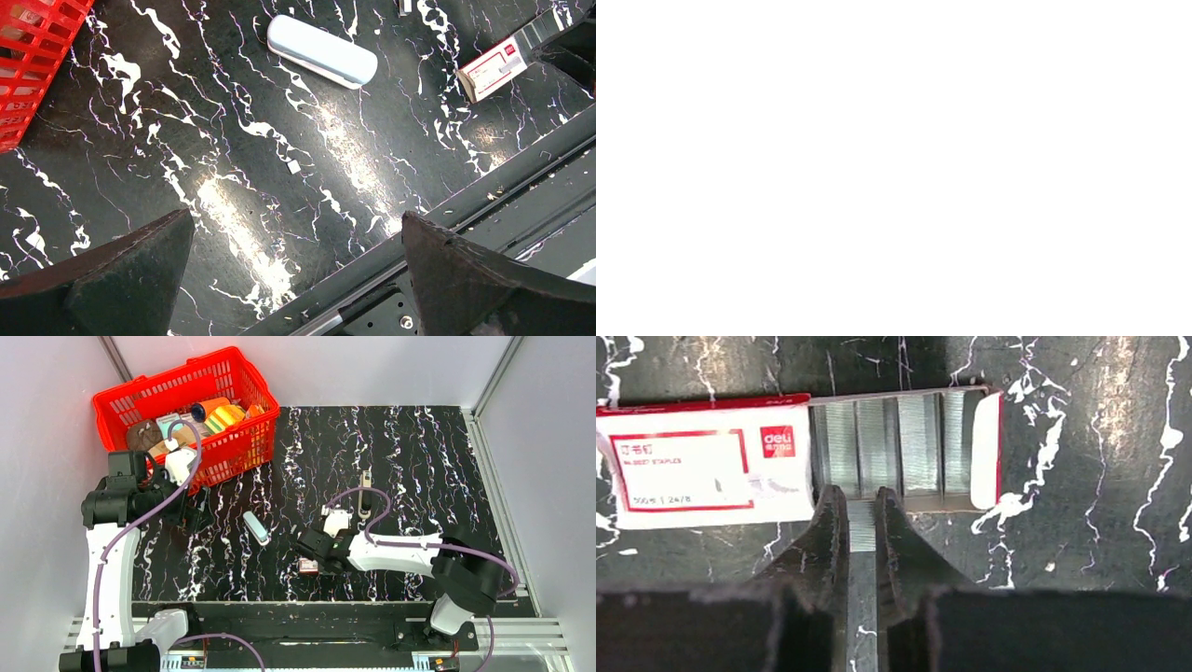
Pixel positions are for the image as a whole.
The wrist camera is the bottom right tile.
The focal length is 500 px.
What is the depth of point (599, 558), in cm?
17.9
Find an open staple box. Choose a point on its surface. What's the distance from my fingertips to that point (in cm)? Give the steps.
Where the fingertips would meet: at (865, 504), depth ≈ 14.9 cm
Open staple box: at (797, 457), depth ≈ 15.3 cm
Ahead = object depth − fingertip depth = 15.3 − 14.9 = 0.4 cm
Right of the fingertips ≈ -2.1 cm
Down from the fingertips ≈ -1.4 cm
Distance = √(ahead² + right² + down²) = √(0.4² + (-2.1)² + (-1.4)²) = 2.6 cm
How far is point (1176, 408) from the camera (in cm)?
15.9
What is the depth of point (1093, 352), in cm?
15.3
